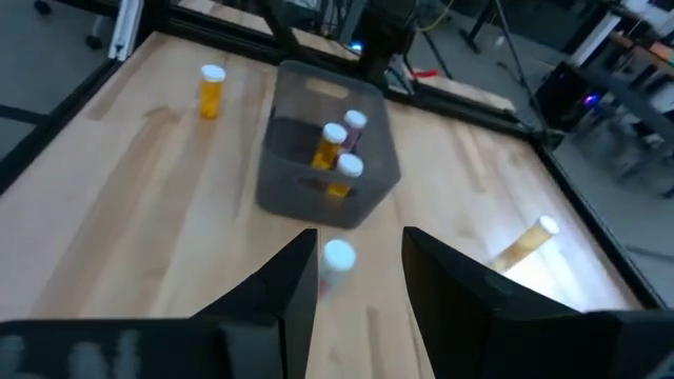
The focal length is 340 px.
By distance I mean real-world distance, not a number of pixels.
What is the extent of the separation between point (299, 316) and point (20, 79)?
6.606ft

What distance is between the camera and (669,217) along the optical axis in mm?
2715

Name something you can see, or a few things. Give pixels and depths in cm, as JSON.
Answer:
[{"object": "white-capped bottle", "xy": [337, 258], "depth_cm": 26.9}]

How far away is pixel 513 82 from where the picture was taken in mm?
3838

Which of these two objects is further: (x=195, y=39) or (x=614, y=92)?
(x=614, y=92)

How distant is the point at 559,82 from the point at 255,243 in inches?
150.60

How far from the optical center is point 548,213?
0.54 meters

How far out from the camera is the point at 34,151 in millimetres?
311

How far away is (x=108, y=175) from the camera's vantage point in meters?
0.32

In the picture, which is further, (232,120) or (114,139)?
(232,120)

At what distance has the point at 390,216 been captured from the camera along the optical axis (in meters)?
0.41

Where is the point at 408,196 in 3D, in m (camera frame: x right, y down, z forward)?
(0.095, 0.012, 0.454)

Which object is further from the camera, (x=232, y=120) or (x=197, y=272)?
(x=232, y=120)

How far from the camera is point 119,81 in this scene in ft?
1.38

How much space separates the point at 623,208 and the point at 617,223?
0.30 meters

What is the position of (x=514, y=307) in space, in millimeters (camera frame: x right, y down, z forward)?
(32, 22, 61)

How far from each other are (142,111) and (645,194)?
150.01 inches

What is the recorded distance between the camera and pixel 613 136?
3332 mm
